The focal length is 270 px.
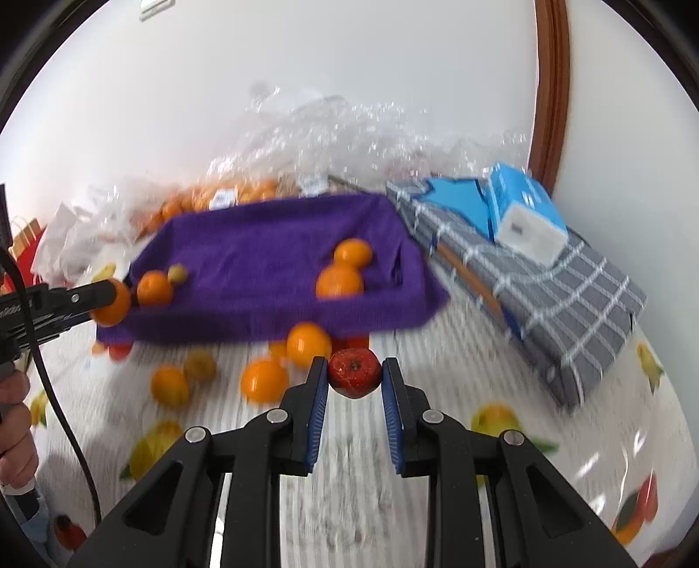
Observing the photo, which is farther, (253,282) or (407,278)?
(253,282)

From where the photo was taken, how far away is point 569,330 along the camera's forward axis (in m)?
0.18

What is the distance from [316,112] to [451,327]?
42.3cm

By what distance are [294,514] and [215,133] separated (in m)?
0.58

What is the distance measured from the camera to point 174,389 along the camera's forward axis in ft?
0.50

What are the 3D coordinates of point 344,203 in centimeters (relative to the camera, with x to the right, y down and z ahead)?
(-1.3, -12.5, 34.5)

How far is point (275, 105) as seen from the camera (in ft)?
1.26

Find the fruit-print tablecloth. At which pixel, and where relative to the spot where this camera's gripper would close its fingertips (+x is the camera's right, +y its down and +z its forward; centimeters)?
(481,393), offset (9.4, 3.6, 4.8)

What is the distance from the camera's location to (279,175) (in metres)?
0.42

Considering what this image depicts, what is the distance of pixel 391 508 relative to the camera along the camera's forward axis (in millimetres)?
121

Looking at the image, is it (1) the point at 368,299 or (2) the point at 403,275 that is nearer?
(1) the point at 368,299

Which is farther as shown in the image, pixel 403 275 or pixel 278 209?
pixel 278 209

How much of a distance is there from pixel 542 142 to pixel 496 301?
1.614 ft

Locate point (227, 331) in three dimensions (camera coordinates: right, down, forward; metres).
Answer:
(-0.105, 0.028, 0.204)

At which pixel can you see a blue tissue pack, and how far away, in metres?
(524,209), 0.233 metres

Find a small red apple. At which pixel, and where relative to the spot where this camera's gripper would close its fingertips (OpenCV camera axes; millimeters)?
[354,378], offset (-1, -3, -22)

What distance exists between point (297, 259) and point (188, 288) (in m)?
0.13

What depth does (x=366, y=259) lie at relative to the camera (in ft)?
0.86

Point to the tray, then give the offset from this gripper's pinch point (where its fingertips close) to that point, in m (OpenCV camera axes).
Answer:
[270, 257], offset (-0.097, -0.082, 0.167)

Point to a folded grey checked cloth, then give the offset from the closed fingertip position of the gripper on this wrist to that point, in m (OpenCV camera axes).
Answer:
(546, 289), offset (0.201, -0.045, 0.102)

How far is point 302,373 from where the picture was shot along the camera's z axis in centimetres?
19.7

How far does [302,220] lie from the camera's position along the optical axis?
35.0 centimetres
